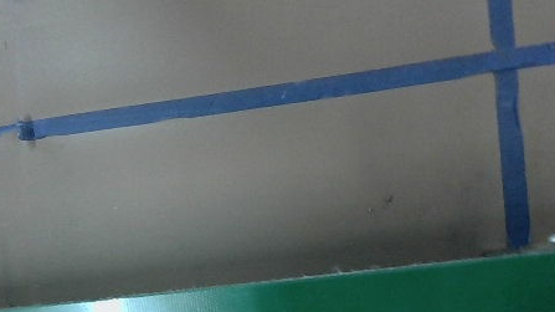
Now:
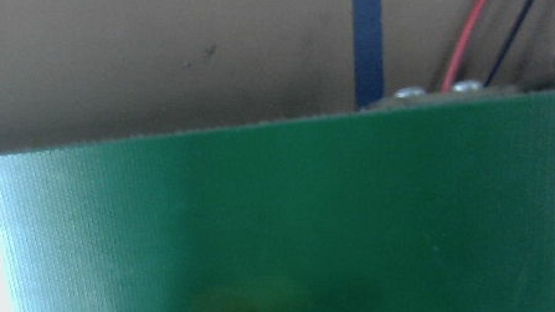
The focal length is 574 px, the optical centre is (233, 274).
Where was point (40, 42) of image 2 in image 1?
[262, 197]
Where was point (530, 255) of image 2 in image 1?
out of view
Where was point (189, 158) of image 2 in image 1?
[398, 285]
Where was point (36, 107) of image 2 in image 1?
[256, 242]
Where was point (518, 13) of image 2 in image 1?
out of view
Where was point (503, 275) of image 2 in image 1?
out of view
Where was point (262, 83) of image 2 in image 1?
[430, 223]
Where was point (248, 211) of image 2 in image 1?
out of view
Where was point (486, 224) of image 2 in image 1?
out of view
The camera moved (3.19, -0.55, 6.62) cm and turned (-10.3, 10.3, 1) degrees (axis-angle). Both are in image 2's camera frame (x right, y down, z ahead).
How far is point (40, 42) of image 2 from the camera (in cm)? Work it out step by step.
In image 1: (262, 197)
Lens distortion: small
Corrected for the turn = (262, 197) rotated by (10.3, -10.3, -1) degrees = (155, 87)
Parallax in x = 155 − 40 = 115 px
Pixels from centre = 155 − 233 = -78 px
Depth = (focal length × move right − pixels from centre × move ahead) ÷ parallax = (574 × 3.19 − (-78) × 6.62) ÷ 115 = (1831.06 − (-516.36)) ÷ 115 = 2347.42 ÷ 115 = 20.4 cm
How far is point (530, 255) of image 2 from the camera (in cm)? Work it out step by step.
In image 1: out of view, so can't triangulate
Depth ≈ 14.8 cm
